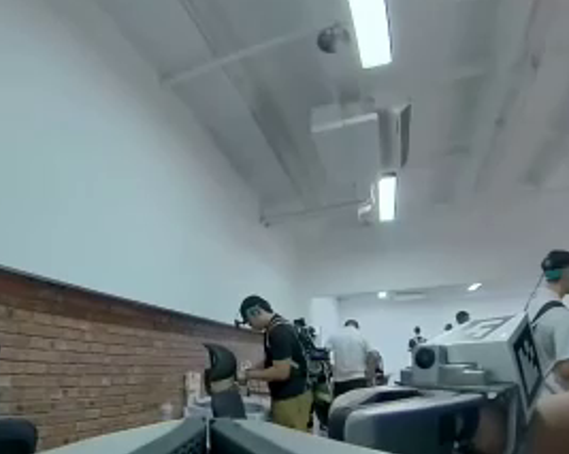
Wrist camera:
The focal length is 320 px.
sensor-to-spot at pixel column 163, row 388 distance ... 6 feet
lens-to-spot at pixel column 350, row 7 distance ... 5 feet
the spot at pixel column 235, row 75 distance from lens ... 8 feet
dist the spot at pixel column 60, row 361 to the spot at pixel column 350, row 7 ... 7 feet
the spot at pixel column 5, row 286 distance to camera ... 3 feet
